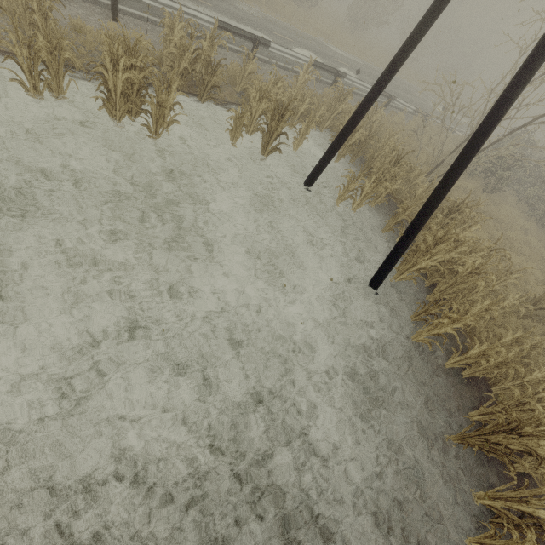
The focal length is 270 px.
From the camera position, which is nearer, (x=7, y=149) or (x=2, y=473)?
(x=2, y=473)

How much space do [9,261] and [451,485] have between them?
330 inches

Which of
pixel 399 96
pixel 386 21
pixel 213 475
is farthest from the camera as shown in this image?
pixel 386 21

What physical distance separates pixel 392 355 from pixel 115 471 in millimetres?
5464

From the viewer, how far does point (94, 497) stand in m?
3.14

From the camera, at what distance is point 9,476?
2977 millimetres

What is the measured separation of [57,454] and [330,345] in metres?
4.53

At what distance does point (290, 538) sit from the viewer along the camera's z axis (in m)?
3.63

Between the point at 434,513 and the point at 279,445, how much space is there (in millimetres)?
2969

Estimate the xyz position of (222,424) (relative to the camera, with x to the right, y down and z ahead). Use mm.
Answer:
(-744, 2270, 4070)

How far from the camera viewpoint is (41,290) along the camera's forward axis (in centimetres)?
409

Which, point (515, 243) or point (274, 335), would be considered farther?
point (515, 243)

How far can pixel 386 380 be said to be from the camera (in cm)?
572

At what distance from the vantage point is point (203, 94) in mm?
8375

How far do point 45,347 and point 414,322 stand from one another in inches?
300

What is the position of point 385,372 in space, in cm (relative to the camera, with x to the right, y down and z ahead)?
(241, 214, 583)

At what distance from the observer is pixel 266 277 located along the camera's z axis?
6008mm

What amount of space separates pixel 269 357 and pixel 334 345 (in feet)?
5.02

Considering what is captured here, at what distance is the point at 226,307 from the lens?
5.19 meters

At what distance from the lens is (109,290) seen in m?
4.50

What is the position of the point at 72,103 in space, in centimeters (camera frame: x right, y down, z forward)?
(-480, -406, 655)

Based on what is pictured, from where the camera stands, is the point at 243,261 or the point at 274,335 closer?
the point at 274,335

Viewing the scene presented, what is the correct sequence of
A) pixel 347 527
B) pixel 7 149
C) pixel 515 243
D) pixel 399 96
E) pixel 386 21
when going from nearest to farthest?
pixel 347 527 < pixel 7 149 < pixel 515 243 < pixel 399 96 < pixel 386 21
